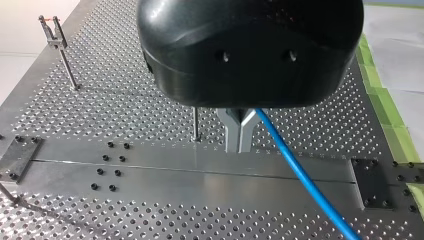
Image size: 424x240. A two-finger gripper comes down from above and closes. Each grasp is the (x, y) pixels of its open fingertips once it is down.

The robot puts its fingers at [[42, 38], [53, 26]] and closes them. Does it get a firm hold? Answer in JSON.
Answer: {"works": true}

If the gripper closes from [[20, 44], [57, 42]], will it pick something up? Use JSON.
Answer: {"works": false, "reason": "misses"}

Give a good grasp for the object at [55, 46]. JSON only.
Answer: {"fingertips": [[38, 34], [68, 30]]}

